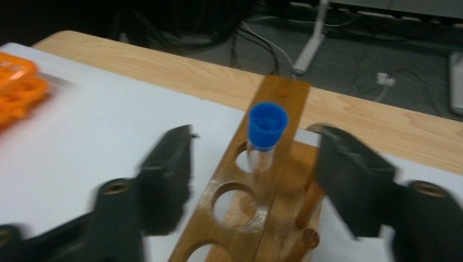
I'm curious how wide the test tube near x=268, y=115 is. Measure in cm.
1.3 cm
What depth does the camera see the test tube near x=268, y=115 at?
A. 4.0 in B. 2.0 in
A
